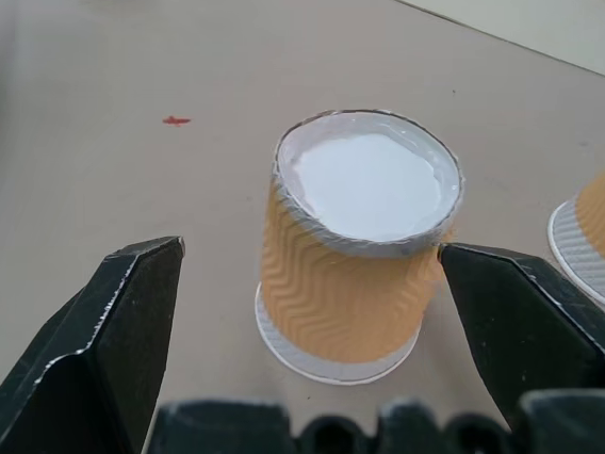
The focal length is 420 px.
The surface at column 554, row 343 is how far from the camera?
I'd estimate 6.7 centimetres.

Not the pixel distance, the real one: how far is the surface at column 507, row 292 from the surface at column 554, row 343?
Looks like 1.2 centimetres.

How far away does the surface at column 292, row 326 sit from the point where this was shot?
The camera is 15.0 centimetres from the surface at column 292, row 326.

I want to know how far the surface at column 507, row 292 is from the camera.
Approximately 7.8 centimetres.

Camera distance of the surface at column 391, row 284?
It's about 12.1 centimetres away.

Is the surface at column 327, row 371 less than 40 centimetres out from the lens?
yep

